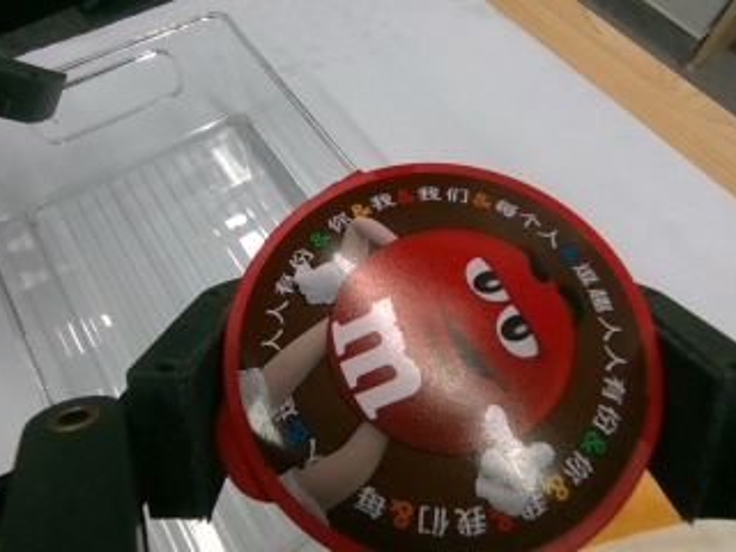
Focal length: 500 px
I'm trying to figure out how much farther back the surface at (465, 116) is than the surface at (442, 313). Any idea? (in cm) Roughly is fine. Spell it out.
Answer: twenty-seven centimetres
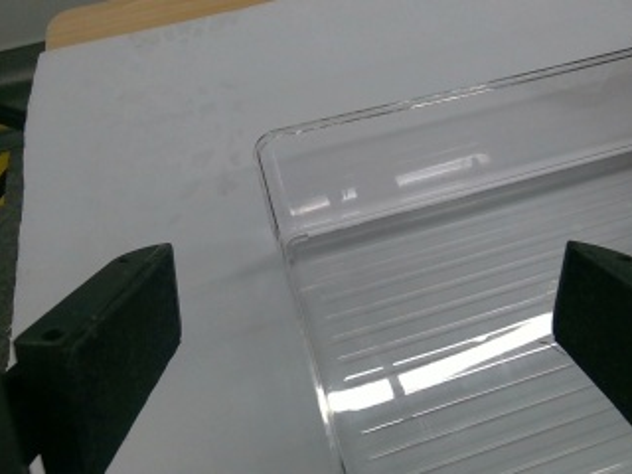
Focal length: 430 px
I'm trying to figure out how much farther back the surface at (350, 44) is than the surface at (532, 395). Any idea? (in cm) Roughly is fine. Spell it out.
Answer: fourteen centimetres
